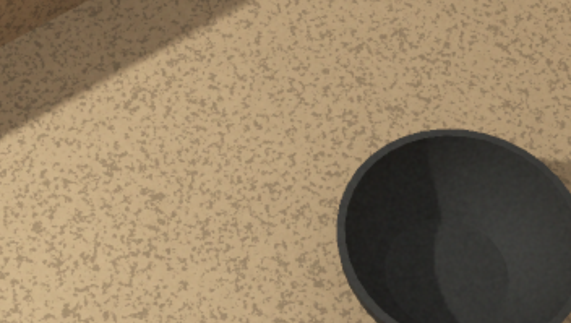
Operator: I need the actual distance from the surface at x=226, y=155 to the bowl seen at x=461, y=244, not the on-screen one. Report lengths in millimetres. Format: JSON
Robot: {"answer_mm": 97}
Operator: Please tell me the depth of the bowl seen at x=461, y=244 as seen from the camera. Report lengths in millimetres. Format: JSON
Robot: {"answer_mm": 521}
Operator: How far away does the surface at x=214, y=59 sit from the point where this was shot? Report lengths in millimetres. Format: JSON
Robot: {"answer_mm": 558}
Operator: What's the distance between the surface at x=77, y=60 and the surface at x=214, y=59? Report lengths in millimetres. Format: JSON
Robot: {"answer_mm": 57}
Operator: Compute the depth of the surface at x=453, y=252 in camera coordinates. Report lengths in millimetres. Format: JSON
Robot: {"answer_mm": 519}
